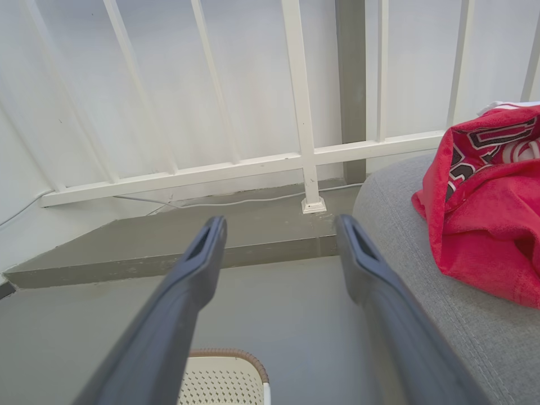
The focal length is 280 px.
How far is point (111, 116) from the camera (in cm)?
97.9
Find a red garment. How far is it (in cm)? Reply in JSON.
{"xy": [494, 203], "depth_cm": 22.3}
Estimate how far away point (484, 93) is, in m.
0.920
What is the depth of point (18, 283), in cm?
87.4
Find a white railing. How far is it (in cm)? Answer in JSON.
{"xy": [312, 156], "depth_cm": 77.8}
